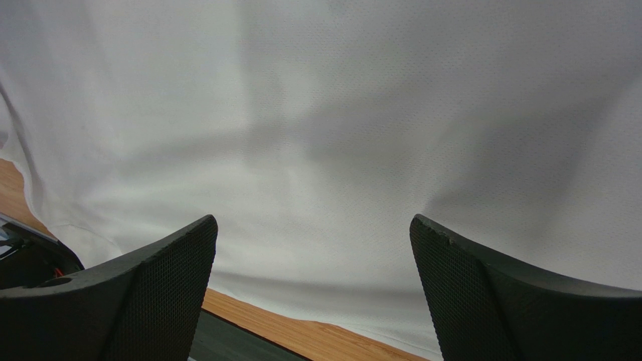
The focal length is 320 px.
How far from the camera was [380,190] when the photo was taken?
163 millimetres

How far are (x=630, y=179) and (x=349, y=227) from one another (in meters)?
0.12

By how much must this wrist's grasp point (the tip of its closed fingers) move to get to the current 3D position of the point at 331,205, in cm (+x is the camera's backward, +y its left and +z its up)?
(-3.3, -0.9, 0.3)

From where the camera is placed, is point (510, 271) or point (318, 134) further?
point (318, 134)

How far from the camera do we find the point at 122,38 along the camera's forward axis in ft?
0.63

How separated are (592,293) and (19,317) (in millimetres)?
96

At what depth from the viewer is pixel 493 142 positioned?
0.13 m

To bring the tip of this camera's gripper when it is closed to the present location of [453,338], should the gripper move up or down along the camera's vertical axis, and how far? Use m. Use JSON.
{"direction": "down", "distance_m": 0.034}

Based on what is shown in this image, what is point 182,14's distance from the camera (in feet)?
0.54

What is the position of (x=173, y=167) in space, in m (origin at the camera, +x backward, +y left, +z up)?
(-0.234, 0.104, 0.009)

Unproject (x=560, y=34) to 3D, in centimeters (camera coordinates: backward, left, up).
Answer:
(-10.2, -7.8, 4.6)

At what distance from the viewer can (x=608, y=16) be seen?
0.10 meters

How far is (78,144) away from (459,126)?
310 millimetres

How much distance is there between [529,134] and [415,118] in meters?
0.04

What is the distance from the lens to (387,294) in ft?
0.65

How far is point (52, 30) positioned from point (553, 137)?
0.30 meters

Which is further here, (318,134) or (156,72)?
(156,72)

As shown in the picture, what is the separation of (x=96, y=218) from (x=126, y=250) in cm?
4.7

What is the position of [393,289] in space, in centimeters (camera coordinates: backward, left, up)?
(-19.3, -4.6, -6.6)

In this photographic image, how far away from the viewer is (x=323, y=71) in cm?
14.5

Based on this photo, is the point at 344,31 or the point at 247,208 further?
the point at 247,208

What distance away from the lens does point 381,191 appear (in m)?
0.16

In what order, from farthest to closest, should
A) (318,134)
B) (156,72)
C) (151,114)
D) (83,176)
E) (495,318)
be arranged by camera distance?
(83,176)
(151,114)
(156,72)
(318,134)
(495,318)

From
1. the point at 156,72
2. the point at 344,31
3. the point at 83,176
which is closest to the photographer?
the point at 344,31

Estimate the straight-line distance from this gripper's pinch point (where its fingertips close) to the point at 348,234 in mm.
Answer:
45

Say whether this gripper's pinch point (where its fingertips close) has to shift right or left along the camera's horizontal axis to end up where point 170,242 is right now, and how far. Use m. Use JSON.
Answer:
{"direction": "left", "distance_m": 0.047}

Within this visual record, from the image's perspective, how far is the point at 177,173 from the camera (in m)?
0.24
